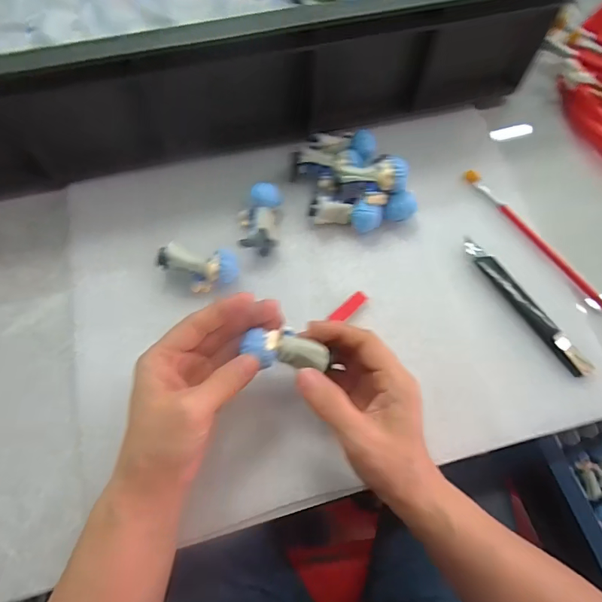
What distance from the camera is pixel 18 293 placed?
0.357m

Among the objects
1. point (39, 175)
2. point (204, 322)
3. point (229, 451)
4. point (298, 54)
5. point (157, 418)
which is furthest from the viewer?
point (39, 175)

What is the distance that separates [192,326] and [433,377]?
193 mm

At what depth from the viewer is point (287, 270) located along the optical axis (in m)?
0.369

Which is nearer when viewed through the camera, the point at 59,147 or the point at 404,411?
the point at 404,411

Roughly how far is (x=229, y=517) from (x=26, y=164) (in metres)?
0.335

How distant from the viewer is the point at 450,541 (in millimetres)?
262

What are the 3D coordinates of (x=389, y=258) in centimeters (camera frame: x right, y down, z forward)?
(7.8, -3.7, 37.9)

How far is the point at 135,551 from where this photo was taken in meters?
0.250

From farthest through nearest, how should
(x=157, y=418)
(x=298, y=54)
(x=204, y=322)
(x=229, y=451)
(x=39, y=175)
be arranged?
(x=39, y=175) > (x=298, y=54) > (x=229, y=451) > (x=204, y=322) > (x=157, y=418)

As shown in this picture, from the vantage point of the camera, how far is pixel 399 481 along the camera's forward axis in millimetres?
256

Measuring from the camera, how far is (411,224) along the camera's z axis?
0.391 metres

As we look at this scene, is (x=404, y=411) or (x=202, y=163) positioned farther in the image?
(x=202, y=163)

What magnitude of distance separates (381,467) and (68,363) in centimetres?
24.3

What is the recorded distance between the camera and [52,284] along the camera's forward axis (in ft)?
1.176

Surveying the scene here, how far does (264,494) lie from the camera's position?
303mm

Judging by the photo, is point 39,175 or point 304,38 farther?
point 39,175

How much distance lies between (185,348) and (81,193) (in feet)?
0.680

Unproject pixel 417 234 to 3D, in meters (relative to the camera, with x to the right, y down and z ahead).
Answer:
(0.104, -0.060, 0.387)

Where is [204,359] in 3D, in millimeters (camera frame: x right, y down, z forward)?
(-64, 39, 285)

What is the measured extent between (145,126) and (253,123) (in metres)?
0.094

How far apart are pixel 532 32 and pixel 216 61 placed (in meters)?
0.285

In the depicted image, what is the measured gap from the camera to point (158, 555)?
26.0cm
